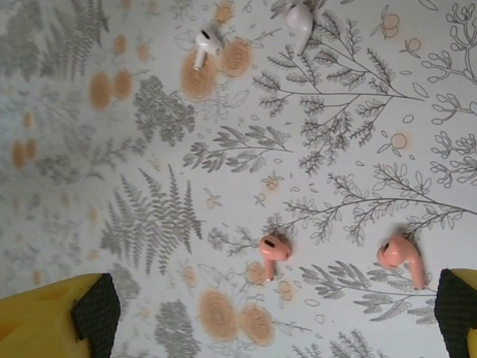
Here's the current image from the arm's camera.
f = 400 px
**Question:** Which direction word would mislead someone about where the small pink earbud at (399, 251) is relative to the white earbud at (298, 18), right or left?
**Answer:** left

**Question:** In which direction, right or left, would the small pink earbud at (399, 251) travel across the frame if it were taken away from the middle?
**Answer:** right

